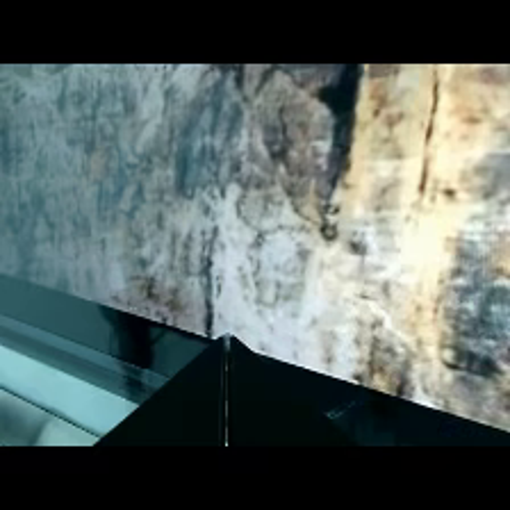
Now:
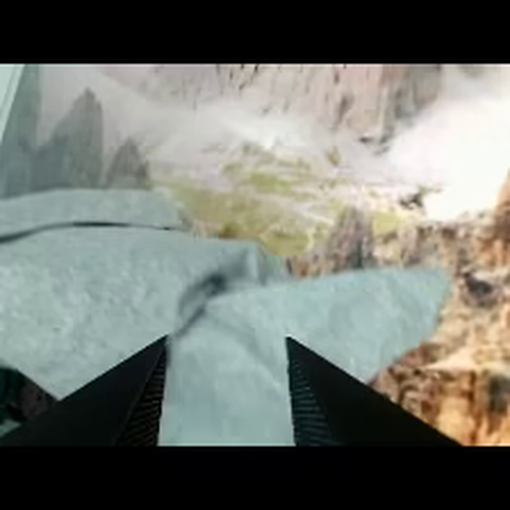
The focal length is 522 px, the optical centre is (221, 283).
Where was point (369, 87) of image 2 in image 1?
out of view
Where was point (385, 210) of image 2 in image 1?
out of view
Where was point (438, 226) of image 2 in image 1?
out of view
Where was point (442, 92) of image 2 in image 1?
out of view
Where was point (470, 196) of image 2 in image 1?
out of view
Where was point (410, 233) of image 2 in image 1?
out of view
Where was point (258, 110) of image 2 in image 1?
out of view
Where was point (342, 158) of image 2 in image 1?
out of view
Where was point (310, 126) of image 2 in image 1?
out of view
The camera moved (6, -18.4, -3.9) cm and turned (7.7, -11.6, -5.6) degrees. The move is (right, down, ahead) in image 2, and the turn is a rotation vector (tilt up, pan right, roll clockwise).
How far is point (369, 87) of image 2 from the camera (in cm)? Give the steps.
Match in image 1: out of view, so can't triangulate
Estimated depth ≈ 46.9 cm
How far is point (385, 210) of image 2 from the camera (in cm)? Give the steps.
Match in image 1: out of view, so can't triangulate
Estimated depth ≈ 43.6 cm
